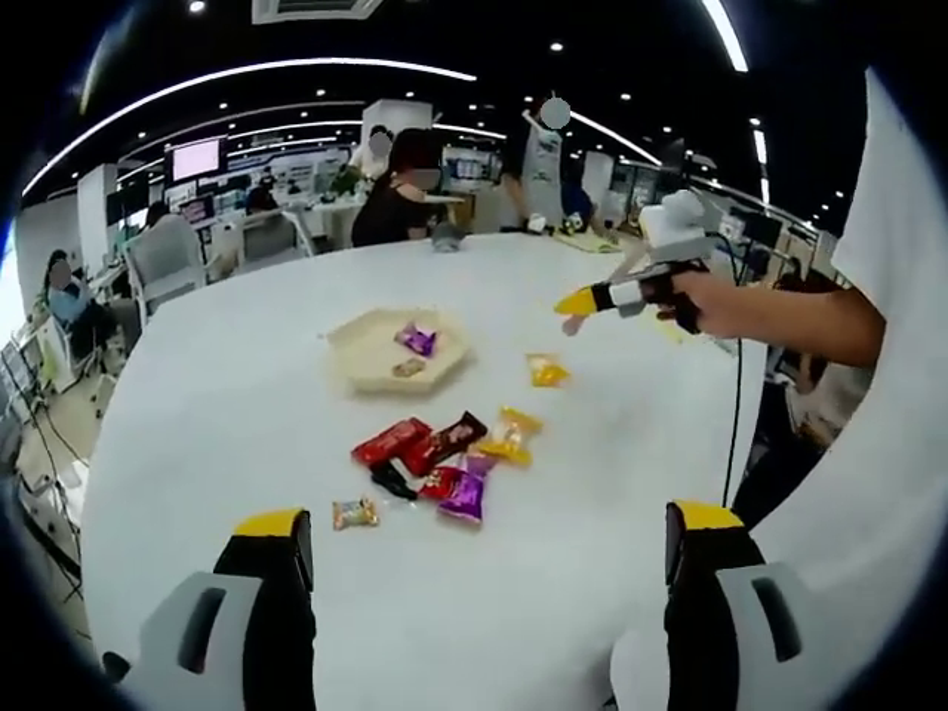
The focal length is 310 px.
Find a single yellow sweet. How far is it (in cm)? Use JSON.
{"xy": [545, 371], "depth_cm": 42.8}
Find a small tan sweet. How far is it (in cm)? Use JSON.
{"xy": [354, 513], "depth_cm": 23.4}
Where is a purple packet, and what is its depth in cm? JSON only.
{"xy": [467, 492], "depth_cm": 26.0}
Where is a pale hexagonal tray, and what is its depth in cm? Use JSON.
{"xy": [379, 353], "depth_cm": 44.9}
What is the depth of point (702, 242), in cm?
24.2
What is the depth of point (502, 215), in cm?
147.4
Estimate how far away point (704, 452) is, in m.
0.33
